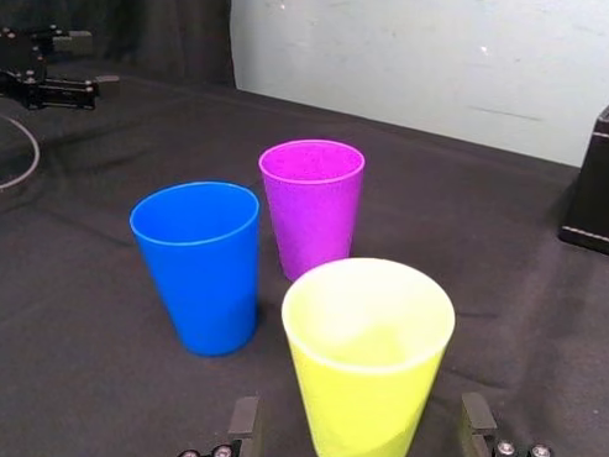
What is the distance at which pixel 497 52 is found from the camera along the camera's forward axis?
720 millimetres

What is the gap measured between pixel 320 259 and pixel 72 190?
270 millimetres

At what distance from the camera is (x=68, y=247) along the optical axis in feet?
1.218

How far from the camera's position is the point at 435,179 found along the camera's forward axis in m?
0.453

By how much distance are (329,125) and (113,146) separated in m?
0.242

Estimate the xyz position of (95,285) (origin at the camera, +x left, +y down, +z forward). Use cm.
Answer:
(13.9, 3.9, 32.9)

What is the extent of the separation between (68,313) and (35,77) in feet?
0.694

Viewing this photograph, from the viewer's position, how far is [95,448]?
0.222m

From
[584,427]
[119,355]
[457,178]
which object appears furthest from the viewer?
[457,178]

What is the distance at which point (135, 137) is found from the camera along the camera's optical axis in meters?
0.565

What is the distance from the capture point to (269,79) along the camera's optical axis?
103.7cm

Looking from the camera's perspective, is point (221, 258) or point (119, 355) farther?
point (119, 355)

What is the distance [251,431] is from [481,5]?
28.73 inches

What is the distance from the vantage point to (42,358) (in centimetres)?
27.3

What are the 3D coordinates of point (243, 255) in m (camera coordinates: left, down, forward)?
(0.029, 0.013, 0.241)

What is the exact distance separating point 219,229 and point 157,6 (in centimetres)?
79.6

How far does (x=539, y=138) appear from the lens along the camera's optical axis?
2.391 feet

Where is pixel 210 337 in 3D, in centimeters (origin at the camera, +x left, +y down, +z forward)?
(5.0, 5.9, 26.0)

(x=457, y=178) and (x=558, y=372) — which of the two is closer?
(x=558, y=372)

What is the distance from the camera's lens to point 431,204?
0.414 metres

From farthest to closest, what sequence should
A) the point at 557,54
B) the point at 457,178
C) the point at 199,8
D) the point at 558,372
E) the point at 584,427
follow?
the point at 199,8
the point at 557,54
the point at 457,178
the point at 558,372
the point at 584,427

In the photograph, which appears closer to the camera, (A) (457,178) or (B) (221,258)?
(B) (221,258)

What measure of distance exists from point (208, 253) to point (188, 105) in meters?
0.480
